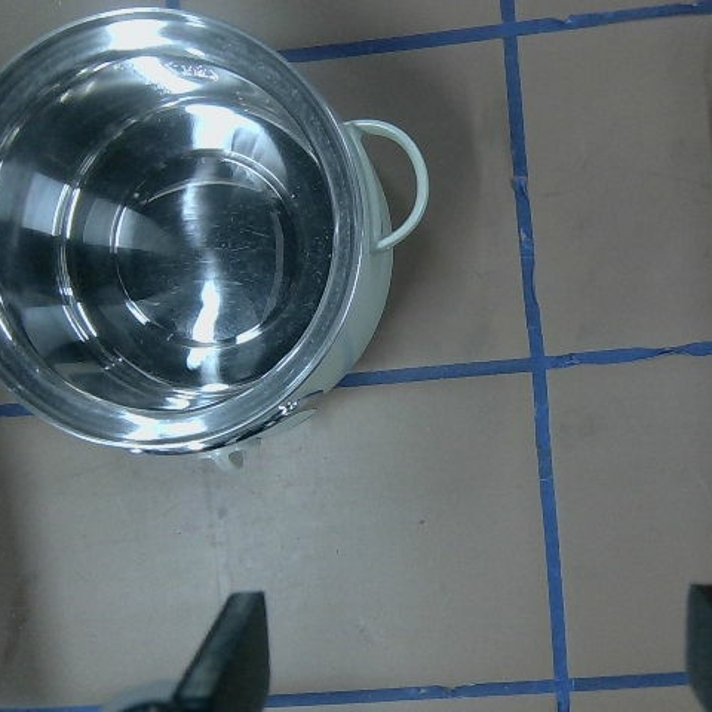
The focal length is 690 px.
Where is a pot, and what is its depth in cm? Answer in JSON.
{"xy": [169, 238], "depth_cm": 47.1}
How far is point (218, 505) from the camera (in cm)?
51.5
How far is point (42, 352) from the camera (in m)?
0.398
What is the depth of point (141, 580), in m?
0.522
